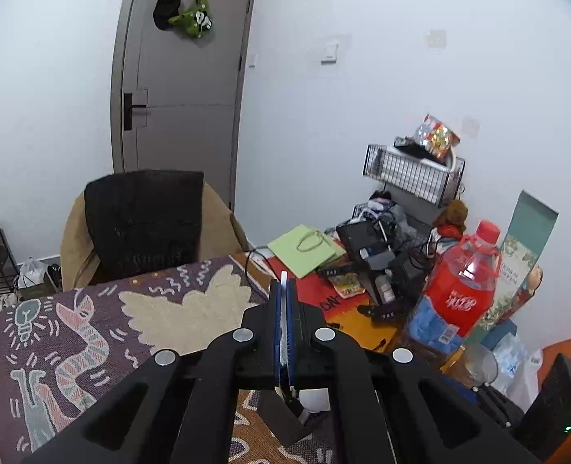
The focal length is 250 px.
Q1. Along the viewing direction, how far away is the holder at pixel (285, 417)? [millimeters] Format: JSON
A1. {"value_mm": 205}

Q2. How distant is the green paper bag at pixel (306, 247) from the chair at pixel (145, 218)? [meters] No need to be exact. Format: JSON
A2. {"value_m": 0.40}

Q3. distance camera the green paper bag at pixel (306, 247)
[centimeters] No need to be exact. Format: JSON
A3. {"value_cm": 63}

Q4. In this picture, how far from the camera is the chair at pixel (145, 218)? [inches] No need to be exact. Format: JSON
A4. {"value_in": 20}

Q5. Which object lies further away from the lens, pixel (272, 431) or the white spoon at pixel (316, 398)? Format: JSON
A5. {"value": "pixel (272, 431)"}

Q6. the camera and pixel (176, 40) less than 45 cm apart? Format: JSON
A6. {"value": false}

